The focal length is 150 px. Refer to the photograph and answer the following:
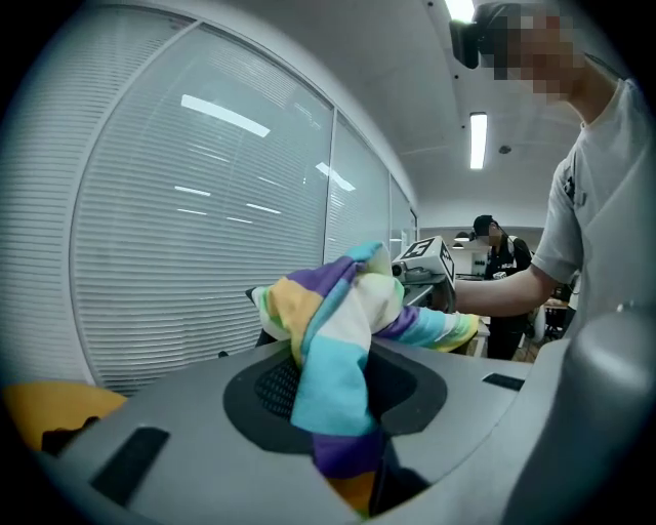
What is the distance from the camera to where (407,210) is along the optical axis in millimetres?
2450

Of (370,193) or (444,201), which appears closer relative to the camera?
(370,193)

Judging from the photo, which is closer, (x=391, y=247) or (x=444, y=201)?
(x=391, y=247)

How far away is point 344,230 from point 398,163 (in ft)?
6.307

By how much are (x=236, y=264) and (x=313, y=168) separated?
26.18 inches

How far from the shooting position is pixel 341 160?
3.335 ft

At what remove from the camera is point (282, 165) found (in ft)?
2.187

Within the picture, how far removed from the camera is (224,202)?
19.54 inches

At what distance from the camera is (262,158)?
1.930 feet

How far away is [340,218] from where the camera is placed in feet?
3.340

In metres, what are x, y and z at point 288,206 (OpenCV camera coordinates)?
(-0.195, -0.264, 0.713)

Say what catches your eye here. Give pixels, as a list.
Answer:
- striped garment [344, 328]

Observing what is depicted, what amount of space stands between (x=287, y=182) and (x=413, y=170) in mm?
3238

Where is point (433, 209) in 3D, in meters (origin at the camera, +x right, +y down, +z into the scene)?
(2.363, -1.168, 3.030)

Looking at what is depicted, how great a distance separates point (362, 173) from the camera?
1.240 meters

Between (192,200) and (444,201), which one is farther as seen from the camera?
(444,201)

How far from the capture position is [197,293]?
0.438m

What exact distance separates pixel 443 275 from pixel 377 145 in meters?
1.939
